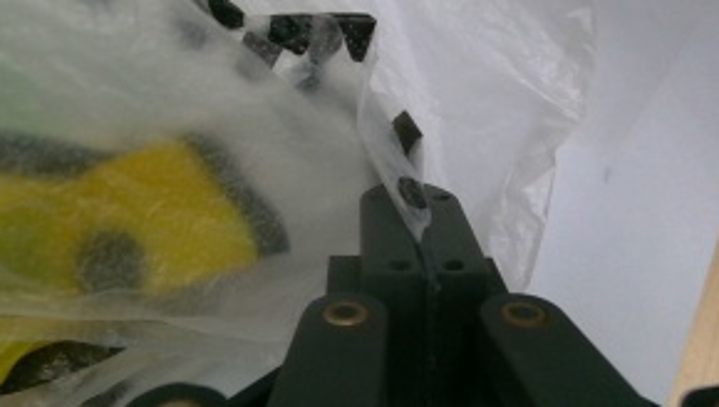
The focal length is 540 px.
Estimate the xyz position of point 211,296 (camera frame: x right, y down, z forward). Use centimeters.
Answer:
(-3.1, 1.9, 11.3)

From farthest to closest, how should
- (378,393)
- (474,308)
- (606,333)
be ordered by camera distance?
(606,333) → (474,308) → (378,393)

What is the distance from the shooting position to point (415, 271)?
8.1cm

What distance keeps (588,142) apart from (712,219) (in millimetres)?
44

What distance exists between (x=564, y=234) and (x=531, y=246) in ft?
0.04

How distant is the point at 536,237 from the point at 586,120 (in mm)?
46

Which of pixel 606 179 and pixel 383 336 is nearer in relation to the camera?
pixel 383 336

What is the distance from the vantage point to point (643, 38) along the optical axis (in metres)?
0.18

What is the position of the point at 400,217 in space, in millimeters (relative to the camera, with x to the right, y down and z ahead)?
(8, 3, 102)

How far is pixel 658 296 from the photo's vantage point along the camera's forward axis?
15.0 centimetres

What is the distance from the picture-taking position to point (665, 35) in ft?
0.61

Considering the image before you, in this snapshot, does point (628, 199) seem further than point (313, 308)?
Yes

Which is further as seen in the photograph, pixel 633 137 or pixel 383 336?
pixel 633 137

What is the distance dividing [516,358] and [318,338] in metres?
0.02

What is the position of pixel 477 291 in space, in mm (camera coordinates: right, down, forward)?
(17, 13, 80)

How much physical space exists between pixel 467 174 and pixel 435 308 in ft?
0.29

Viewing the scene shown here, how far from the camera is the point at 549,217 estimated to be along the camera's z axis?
15.0 cm

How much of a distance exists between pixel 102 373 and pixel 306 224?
5.4cm

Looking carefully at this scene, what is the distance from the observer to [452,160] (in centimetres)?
16.5

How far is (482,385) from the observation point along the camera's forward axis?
0.08m

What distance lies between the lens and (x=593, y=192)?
15.7cm

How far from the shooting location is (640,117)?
0.560 ft

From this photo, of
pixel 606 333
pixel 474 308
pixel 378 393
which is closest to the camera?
pixel 378 393
